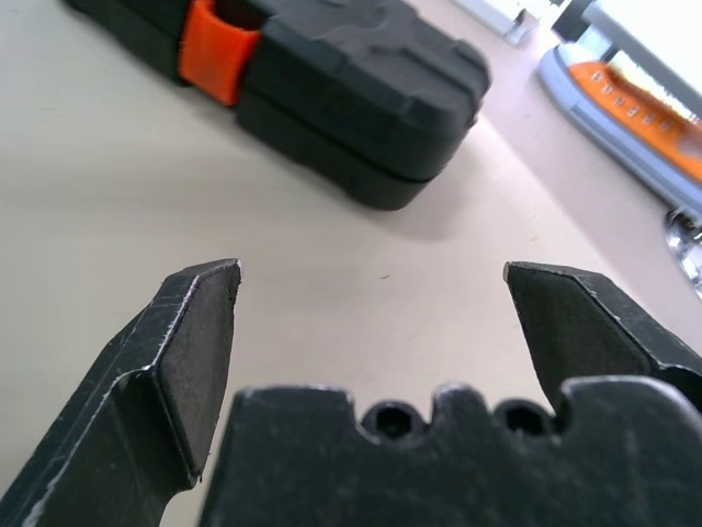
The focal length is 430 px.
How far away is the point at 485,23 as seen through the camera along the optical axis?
0.55 metres

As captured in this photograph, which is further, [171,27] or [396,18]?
[396,18]

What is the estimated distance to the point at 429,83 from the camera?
21.8 cm

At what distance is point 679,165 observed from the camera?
42.1 centimetres

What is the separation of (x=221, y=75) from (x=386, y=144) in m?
0.09

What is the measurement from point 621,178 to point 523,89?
13.9cm

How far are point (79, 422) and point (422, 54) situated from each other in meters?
0.24

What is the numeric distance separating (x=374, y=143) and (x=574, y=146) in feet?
1.04

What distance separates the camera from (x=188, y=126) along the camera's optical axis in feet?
0.69

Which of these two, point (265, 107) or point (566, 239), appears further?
point (566, 239)

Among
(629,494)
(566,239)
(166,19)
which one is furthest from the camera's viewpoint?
(566,239)

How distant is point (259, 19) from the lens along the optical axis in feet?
0.65

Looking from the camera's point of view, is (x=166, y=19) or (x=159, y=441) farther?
(x=166, y=19)

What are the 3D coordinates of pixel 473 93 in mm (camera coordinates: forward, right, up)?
(238, 70, 92)

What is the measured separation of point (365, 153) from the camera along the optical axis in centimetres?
21.3

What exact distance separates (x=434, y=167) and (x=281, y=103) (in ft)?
0.27

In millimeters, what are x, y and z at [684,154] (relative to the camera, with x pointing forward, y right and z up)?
(429, 337, 107)

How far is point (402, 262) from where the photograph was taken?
220 mm

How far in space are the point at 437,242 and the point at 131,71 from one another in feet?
0.60

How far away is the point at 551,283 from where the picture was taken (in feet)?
0.27

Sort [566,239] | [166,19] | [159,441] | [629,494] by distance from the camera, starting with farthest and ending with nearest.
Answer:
1. [566,239]
2. [166,19]
3. [159,441]
4. [629,494]

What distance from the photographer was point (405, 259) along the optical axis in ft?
0.73

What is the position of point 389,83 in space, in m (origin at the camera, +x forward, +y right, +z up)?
(0.199, 0.020, 0.082)
